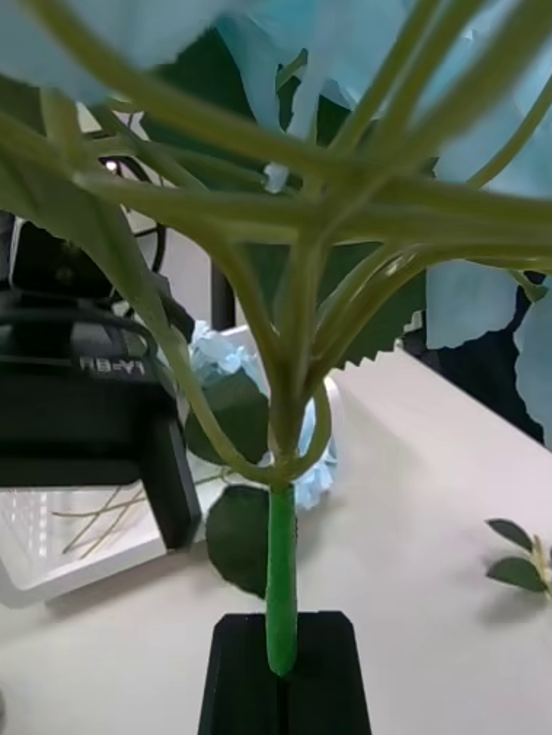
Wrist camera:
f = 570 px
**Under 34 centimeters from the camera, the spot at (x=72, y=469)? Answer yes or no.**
Yes

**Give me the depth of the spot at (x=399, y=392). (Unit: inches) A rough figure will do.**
Roughly 31 inches

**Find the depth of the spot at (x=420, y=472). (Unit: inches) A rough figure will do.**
Roughly 25 inches

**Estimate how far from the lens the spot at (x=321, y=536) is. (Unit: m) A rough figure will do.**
Roughly 0.57 meters

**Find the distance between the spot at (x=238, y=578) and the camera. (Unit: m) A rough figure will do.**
Roughly 0.53 meters

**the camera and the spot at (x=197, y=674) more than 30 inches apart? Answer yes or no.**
No

